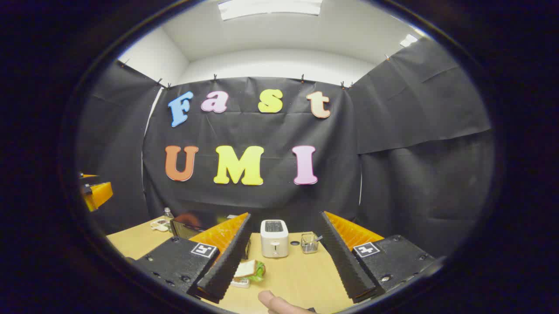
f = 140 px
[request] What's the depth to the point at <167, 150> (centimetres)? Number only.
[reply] 89.3
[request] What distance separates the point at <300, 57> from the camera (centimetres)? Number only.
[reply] 113.8
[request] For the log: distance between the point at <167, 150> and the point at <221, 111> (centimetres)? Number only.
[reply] 60.9
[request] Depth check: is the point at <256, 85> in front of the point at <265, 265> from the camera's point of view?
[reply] Nope.
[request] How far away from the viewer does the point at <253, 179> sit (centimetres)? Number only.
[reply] 98.1
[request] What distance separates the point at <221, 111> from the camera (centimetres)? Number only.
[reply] 98.0
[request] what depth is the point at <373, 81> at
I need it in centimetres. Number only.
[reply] 71.3
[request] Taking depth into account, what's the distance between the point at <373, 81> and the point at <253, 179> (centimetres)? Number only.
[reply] 123.8
